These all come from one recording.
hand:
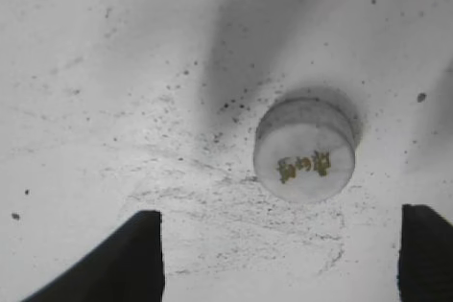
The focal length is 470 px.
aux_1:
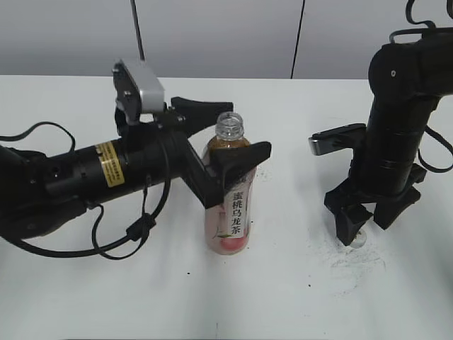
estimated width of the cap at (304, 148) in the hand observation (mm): 28
